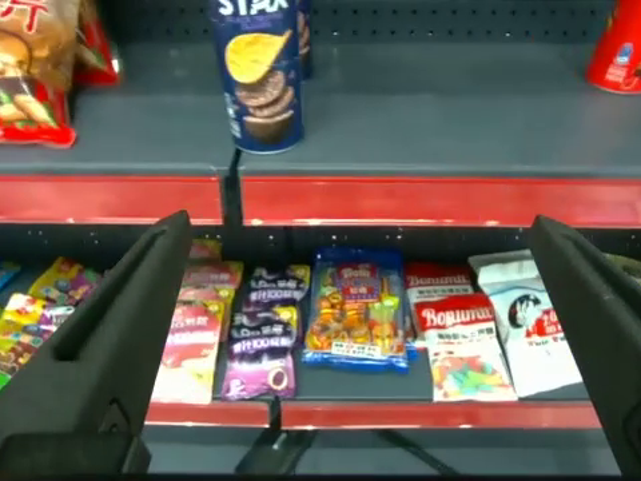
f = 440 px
which nearer the point at (x=289, y=273) vs the shelf at pixel (x=490, y=201) ... shelf at pixel (x=490, y=201)
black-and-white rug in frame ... NO
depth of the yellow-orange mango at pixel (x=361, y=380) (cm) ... can't see any yellow-orange mango
